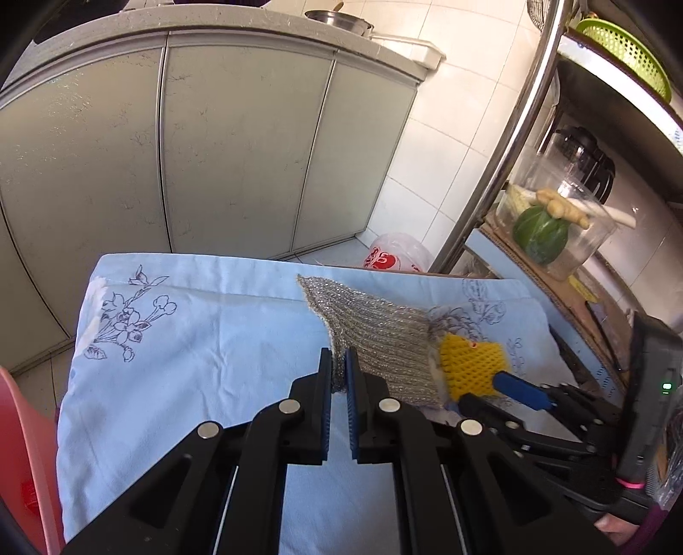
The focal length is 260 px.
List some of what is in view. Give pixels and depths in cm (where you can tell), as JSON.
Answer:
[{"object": "plastic bag", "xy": [395, 256], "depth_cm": 81.9}, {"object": "blue flowered tablecloth", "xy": [192, 342], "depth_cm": 16.0}, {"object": "silver mesh scouring cloth", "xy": [380, 333]}]

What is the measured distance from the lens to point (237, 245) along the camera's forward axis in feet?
2.328

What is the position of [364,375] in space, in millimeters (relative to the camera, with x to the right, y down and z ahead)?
(10, 34, 99)

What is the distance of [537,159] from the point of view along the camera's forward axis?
269 millimetres

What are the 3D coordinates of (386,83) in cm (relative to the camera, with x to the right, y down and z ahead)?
(13.9, -61.2, 59.3)

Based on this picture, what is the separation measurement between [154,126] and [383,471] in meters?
0.601

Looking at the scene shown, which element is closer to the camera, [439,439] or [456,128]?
[439,439]

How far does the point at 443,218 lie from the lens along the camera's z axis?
0.837 m

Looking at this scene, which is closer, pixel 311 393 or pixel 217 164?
pixel 311 393

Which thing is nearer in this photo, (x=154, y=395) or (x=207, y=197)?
(x=154, y=395)

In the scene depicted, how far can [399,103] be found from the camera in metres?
0.688

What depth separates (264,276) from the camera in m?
0.211

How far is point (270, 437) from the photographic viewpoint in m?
0.063

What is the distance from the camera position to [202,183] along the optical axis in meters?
0.501

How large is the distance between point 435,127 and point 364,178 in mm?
317

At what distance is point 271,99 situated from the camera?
45.8 cm

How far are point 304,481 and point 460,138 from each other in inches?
35.28

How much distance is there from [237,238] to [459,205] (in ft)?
2.304
